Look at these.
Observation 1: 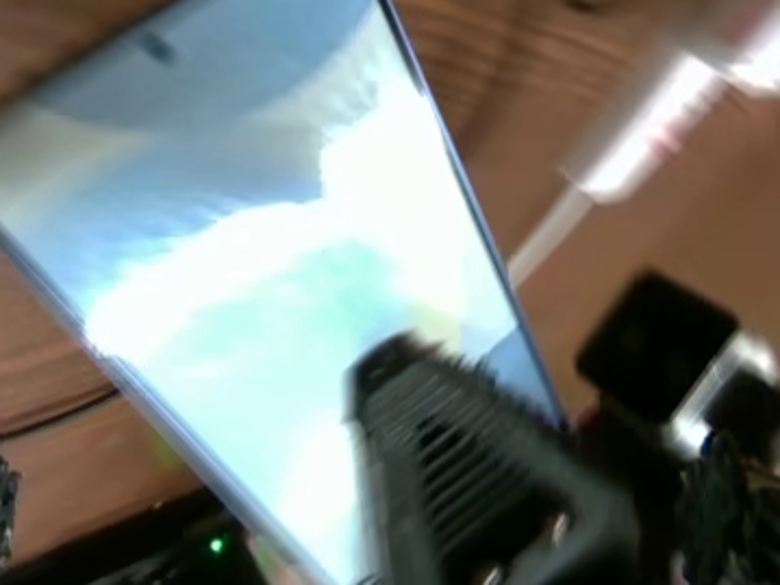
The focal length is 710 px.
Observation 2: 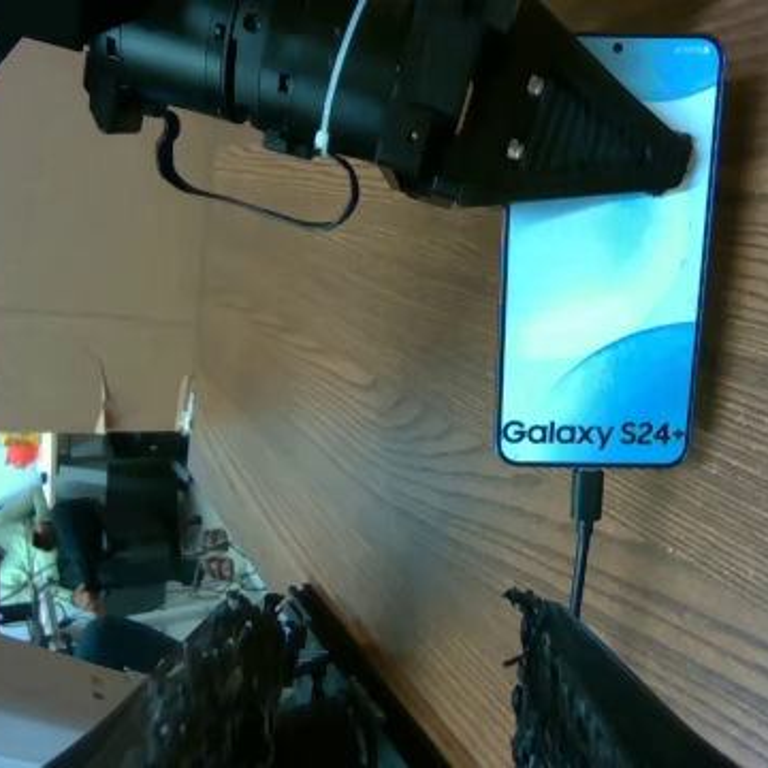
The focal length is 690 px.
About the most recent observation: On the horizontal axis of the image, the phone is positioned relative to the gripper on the right.
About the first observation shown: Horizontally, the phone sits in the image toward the left.
